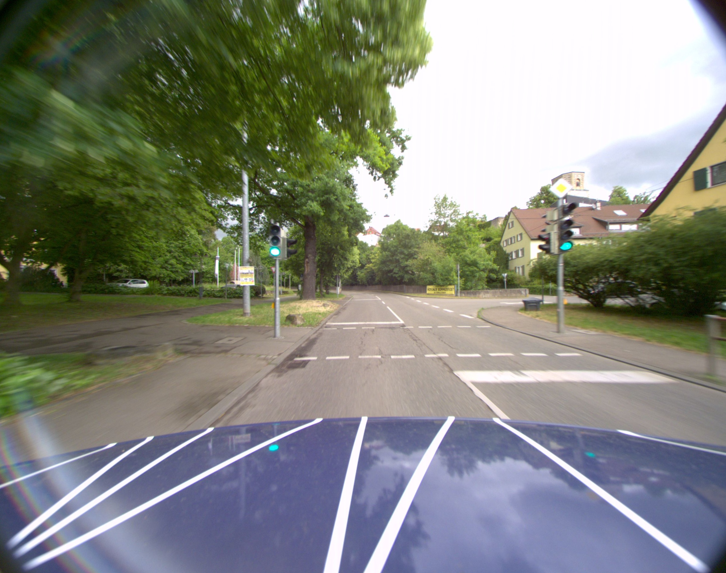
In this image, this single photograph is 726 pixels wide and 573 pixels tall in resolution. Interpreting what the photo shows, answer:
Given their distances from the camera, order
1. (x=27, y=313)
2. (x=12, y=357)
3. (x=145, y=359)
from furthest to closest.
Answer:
(x=27, y=313) > (x=12, y=357) > (x=145, y=359)

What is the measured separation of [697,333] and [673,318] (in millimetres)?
3007

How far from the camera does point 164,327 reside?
9729 millimetres

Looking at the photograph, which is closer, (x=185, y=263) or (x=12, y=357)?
(x=12, y=357)

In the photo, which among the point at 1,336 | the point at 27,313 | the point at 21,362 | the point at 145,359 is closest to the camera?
the point at 145,359

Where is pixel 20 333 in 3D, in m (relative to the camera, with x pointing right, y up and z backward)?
(-10.72, -1.47, -8.13)

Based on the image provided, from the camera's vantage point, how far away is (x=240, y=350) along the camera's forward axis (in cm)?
664

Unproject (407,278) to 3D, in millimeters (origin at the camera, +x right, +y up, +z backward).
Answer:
(6981, 1204, -39630)

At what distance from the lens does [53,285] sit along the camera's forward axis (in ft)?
77.4

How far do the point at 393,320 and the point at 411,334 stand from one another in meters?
4.03

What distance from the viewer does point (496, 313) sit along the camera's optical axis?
46.5 feet

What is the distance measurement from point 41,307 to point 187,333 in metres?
10.4

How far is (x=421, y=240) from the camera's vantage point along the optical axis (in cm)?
4304

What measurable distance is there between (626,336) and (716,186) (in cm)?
1909

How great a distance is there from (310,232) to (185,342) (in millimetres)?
12015

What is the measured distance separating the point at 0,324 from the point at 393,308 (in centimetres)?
1763

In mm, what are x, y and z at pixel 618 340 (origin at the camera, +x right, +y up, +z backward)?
(6956, -1464, -6903)

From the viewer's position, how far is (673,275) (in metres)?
7.95

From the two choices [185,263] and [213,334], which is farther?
[185,263]

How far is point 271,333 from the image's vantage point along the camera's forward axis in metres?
8.96

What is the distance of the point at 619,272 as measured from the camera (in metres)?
9.68

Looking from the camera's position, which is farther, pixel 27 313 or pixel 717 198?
pixel 717 198

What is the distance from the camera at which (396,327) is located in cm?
1055
